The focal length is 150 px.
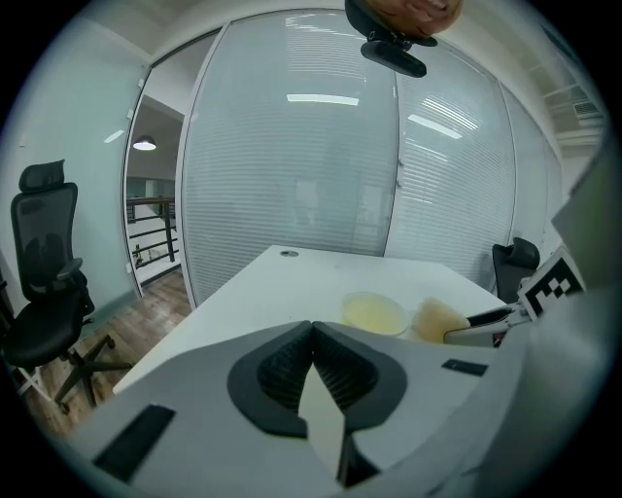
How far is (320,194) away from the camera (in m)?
0.581

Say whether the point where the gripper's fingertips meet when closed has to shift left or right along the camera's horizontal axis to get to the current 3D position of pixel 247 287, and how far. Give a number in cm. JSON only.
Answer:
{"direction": "left", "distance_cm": 13.7}

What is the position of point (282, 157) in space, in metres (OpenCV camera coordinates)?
(-0.114, -0.370, 0.552)

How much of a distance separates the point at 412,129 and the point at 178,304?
2.058m

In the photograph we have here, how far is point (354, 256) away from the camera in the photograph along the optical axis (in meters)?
0.551

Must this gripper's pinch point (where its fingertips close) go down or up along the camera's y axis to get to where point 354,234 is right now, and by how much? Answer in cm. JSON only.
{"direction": "up", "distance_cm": 10.0}

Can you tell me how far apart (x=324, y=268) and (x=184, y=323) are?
0.345 m

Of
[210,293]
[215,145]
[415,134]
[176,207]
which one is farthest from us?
[210,293]

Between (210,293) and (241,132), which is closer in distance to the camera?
(241,132)

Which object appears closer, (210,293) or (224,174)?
(224,174)

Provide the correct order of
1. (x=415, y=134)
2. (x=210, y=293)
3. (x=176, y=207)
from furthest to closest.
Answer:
(x=210, y=293), (x=176, y=207), (x=415, y=134)

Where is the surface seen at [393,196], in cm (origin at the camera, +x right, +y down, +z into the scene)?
(35.7, -20.9, 56.1)

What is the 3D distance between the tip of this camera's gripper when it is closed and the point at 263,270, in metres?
0.286

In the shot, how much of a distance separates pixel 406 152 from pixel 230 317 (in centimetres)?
81.2

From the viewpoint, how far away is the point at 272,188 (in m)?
0.587

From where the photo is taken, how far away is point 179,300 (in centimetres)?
108.5

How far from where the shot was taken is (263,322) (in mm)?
200

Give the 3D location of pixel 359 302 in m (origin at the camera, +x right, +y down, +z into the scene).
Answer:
(0.057, 0.065, 0.158)

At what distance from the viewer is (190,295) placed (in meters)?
0.776

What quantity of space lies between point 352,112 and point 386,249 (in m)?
0.620

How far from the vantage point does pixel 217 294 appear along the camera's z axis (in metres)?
0.242

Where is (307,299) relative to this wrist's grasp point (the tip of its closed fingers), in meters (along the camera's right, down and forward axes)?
(-0.012, 0.050, 0.162)

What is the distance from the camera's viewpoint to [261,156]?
0.555 m

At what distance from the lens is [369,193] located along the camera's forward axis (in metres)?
0.565

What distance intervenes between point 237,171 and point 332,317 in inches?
26.62

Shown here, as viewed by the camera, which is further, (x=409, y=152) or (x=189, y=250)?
(x=189, y=250)

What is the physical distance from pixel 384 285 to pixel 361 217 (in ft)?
1.098
